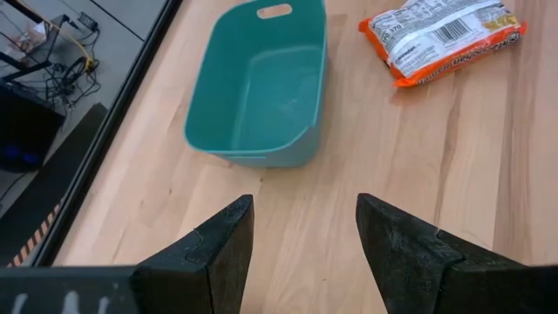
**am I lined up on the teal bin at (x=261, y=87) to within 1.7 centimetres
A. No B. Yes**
A.

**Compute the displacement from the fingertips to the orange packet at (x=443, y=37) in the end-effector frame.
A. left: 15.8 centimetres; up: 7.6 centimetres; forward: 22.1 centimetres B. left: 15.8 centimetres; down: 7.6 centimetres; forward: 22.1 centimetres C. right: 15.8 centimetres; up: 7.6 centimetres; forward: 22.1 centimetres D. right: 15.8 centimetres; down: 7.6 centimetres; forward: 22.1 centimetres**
C.

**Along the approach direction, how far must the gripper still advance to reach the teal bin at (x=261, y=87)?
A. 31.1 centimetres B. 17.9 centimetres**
A.

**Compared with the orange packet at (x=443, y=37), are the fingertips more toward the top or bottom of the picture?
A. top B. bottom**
B.

